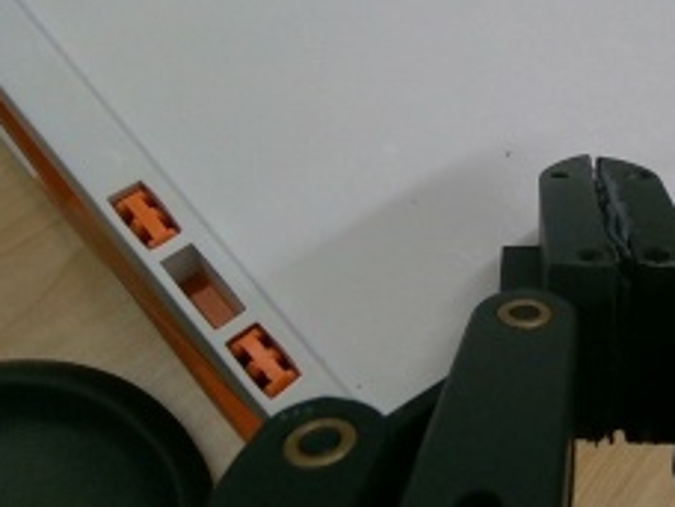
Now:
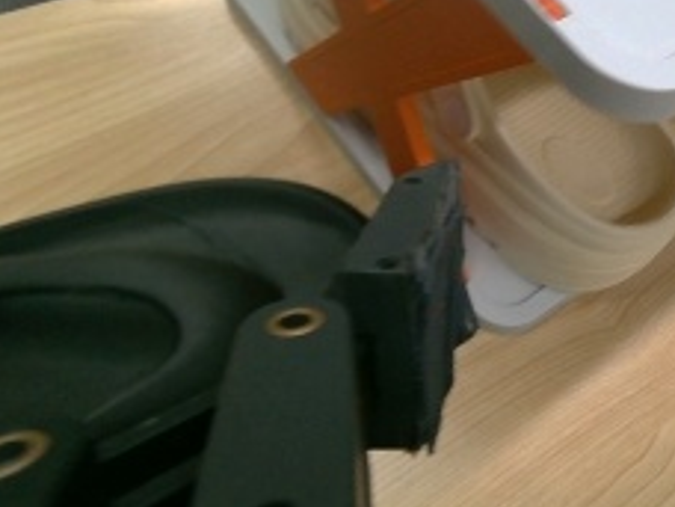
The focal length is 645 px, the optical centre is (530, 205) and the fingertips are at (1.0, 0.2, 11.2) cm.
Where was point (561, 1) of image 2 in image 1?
[281, 349]
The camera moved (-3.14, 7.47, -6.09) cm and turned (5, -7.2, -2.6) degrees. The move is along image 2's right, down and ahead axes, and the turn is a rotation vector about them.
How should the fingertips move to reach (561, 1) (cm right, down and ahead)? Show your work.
In image 1: (281, 349)
Lens distortion: small
With the camera's turn undone = (281, 349) rotated by (-5, 7.2, 2.6) degrees = (359, 393)
Shift in y = 393 - 1 = 392 px
Pixels from centre = 393 - 205 = 188 px
Depth = (focal length * move down - pixels from centre * move ahead) / shift = (645 * 7.47 - 188 * (-6.09)) / 392 = (4818.15 - (-1144.92)) / 392 = 5963.07 / 392 = 15.2 cm
Right of the camera = (x - centre x) * depth / focal length = (561 - 530) * 15.2 / 645 = 0.7 cm
Down from the camera = (y - centre y) * depth / focal length = (1 - 205) * 15.2 / 645 = -4.8 cm
Offset = (right, down, depth) - fingertips = (0.7, -4.8, 15.2) - (1.0, 0.2, 11.2) = (-0.3, -5.0, 4.0) cm
Is that point where the fingertips would close? no
